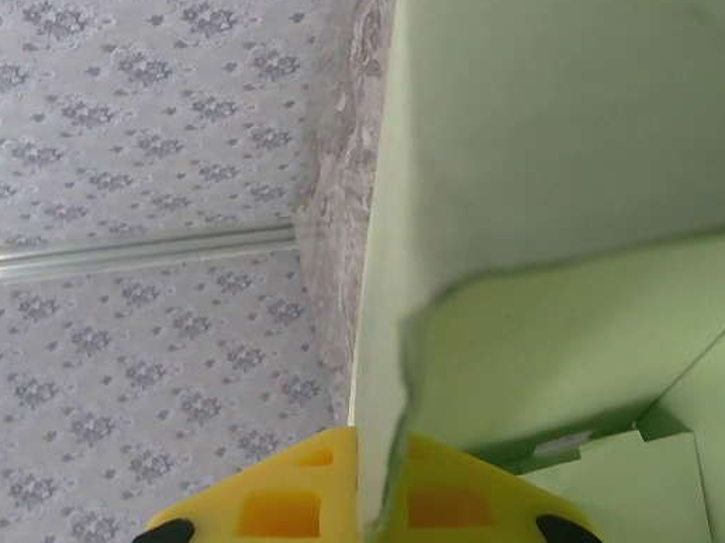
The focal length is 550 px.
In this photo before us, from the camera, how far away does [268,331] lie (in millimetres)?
771

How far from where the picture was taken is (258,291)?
2.613 feet

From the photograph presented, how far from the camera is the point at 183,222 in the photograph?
0.775m

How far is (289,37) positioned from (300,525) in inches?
21.05

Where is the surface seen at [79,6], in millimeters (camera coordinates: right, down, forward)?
(-241, -226, 454)

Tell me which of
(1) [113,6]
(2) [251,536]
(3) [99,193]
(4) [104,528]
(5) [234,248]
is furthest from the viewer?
(5) [234,248]

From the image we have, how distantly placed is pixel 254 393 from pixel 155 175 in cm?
30.6

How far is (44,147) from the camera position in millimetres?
586

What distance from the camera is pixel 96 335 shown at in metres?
0.725

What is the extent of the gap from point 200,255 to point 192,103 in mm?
276

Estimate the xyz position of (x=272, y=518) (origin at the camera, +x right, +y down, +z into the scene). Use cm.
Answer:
(-1.2, 3.3, 7.3)

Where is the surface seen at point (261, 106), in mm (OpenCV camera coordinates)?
(-114, -186, 609)

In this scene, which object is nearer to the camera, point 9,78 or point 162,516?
point 162,516

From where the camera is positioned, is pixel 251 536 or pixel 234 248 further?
pixel 234 248

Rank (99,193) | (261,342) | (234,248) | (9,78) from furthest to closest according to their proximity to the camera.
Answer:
1. (234,248)
2. (261,342)
3. (99,193)
4. (9,78)

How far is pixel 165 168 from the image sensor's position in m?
0.662

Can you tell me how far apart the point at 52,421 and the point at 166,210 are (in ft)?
0.974

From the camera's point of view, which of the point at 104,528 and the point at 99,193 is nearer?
the point at 104,528

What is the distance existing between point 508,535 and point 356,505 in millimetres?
18

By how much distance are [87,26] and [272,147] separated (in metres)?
0.250

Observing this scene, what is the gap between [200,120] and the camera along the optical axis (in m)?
0.606

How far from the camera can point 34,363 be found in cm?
69.5

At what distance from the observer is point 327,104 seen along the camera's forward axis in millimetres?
507
